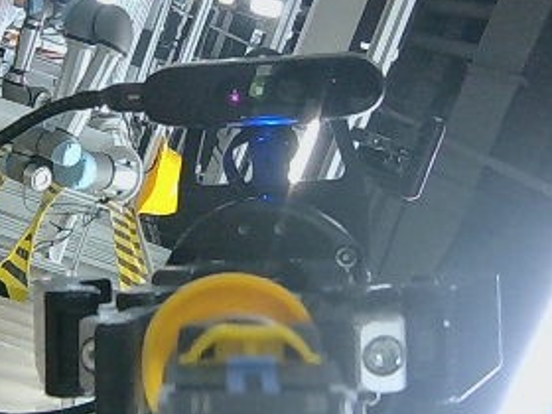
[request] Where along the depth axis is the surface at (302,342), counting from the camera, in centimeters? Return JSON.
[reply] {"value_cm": 24.6}
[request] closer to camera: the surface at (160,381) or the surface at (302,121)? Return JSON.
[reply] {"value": "surface at (160,381)"}
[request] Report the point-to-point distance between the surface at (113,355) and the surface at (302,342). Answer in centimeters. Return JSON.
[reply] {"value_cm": 5.2}
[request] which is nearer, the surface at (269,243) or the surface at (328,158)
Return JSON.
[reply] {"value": "surface at (269,243)"}
